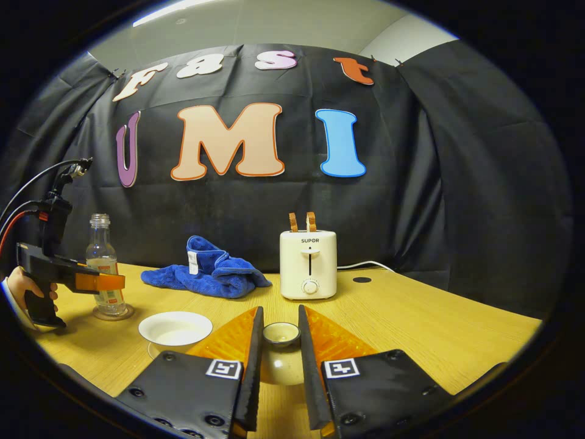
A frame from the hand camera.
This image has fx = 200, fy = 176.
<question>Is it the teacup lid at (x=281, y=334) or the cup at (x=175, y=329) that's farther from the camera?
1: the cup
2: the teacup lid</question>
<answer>1</answer>
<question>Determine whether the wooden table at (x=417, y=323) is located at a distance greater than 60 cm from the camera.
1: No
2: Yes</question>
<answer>1</answer>
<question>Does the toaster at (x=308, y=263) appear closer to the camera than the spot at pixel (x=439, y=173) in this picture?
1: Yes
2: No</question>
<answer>1</answer>
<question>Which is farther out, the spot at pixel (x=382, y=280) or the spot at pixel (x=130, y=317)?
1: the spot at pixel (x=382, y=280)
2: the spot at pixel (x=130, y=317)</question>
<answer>1</answer>
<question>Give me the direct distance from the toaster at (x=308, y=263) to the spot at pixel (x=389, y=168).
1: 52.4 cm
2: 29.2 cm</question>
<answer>1</answer>
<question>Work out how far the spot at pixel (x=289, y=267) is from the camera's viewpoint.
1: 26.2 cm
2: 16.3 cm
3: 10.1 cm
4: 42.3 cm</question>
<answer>4</answer>
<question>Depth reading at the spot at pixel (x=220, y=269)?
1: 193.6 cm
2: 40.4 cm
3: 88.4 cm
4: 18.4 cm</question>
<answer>2</answer>
